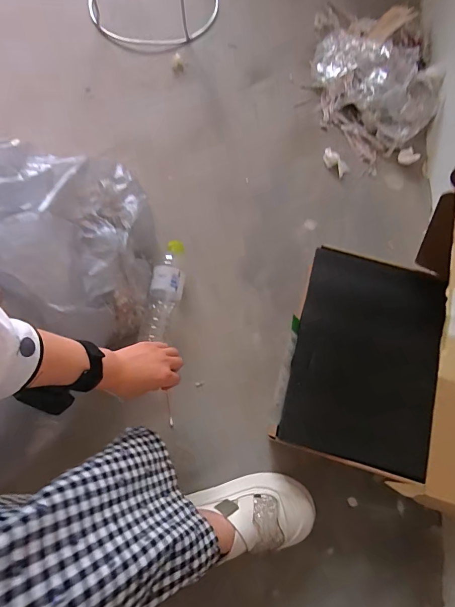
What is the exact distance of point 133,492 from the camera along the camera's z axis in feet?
1.276

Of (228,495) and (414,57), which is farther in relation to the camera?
(414,57)

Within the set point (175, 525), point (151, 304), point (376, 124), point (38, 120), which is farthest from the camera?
point (38, 120)

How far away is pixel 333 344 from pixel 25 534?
0.459 metres

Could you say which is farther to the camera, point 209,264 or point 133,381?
point 209,264

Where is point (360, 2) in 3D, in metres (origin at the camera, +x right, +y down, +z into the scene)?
(0.406, -0.919, 1.017)

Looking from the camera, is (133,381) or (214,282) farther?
(214,282)

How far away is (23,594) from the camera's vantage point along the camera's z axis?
0.767 ft

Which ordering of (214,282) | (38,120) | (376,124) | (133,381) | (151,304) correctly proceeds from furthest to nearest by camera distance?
(38,120), (376,124), (214,282), (151,304), (133,381)

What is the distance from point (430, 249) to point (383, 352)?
19.4cm

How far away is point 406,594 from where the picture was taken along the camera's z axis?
1.780ft

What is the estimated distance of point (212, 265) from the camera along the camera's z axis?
673 mm

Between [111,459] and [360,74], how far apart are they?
966 mm

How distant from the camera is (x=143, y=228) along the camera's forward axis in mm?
641

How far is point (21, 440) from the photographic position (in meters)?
0.509

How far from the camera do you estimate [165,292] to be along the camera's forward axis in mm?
624

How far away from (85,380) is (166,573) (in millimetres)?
229

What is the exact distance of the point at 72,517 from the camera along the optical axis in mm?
297

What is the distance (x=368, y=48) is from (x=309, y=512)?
1033 mm

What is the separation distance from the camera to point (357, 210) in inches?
28.84

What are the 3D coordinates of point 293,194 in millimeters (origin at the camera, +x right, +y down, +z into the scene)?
(153, -252, 773)

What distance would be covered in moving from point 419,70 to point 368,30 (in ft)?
0.625

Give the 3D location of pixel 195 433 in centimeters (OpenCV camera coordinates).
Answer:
(-7.0, 28.1, 72.1)
